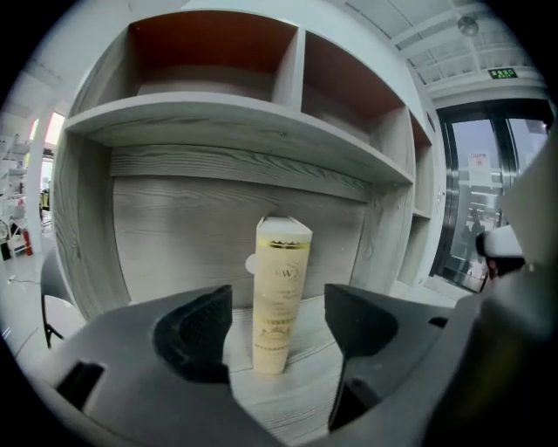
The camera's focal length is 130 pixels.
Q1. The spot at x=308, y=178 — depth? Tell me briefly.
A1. Looks like 9.8 in.

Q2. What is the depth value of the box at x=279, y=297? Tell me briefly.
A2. 3.8 in from the camera.

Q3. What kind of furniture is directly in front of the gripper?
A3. It is a shelving unit with a pale wood-grain finish and open compartments.

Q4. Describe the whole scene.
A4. A gripper with two dark jaws faces a wood-grain shelving unit, with a cream-coloured tube standing upright in one of its compartments. The upper compartments are empty and have reddish-brown backs. A dark-framed glass door with a green sign above it is on the right, and a bright room is visible on the left.

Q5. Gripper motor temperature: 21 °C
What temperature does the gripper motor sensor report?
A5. The gripper motor sensor reports 21 °C.

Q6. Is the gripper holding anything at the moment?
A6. No, its jaws are open and it doesn't appear to be holding anything.

